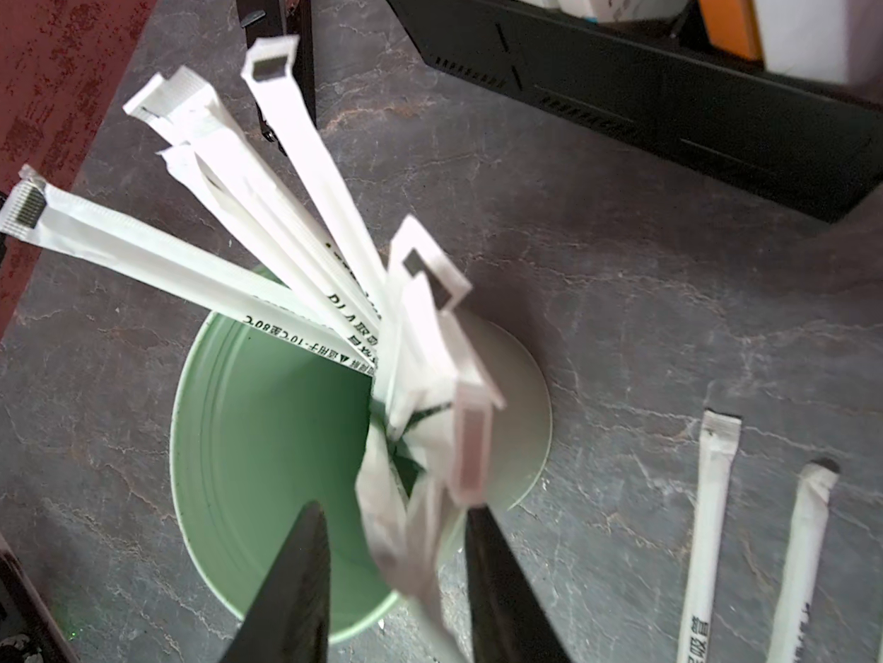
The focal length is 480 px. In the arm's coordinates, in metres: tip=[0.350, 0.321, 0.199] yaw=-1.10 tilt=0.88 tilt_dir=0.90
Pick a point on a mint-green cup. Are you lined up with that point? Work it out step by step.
Mint-green cup: at (273, 407)
Spot straight below the gripper: (557, 469)
Gap right in the image ~ -0.096 m
Gap up in the image ~ 0.026 m
Image right, in the arm's axes = (cos(yaw), sin(yaw)) = (cos(-1.10), sin(-1.10)) = (0.454, -0.891)
Image up, in the arm's axes = (-sin(yaw), cos(yaw)) = (0.891, 0.454)
Move = gap right * image right + gap up * image up = -0.096 * (0.454, -0.891) + 0.026 * (0.891, 0.454) = (-0.020, 0.097) m
New position = tip + move = (0.350, 0.321) + (-0.020, 0.097) = (0.330, 0.418) m
Length of the move = sqrt((-0.020)**2 + 0.097**2) = 0.099 m
Lined up (within 0.02 m)? 0.099 >= 0.02, so no
